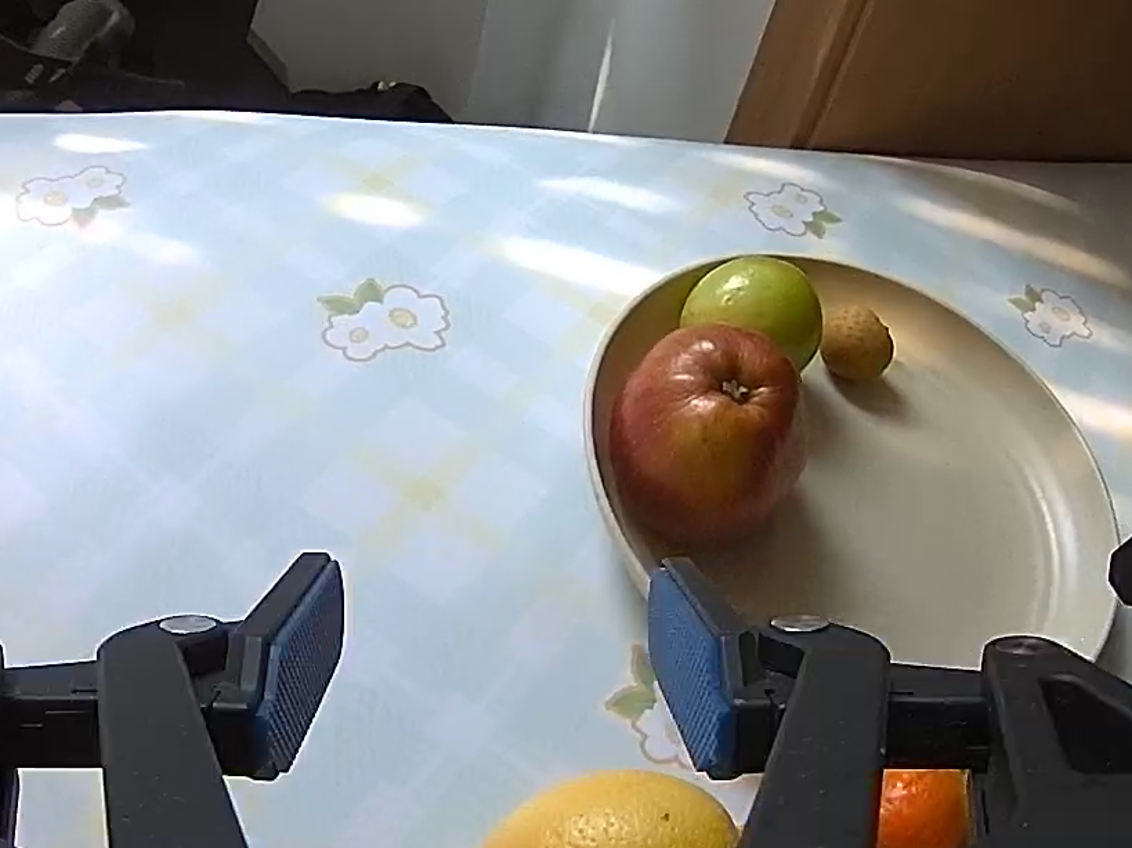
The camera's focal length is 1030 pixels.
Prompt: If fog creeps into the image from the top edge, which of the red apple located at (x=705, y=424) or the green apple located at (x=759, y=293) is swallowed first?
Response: the green apple

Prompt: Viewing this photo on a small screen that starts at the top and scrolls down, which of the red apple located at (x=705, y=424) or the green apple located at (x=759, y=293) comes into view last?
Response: the red apple

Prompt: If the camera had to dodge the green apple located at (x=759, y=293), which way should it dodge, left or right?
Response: left

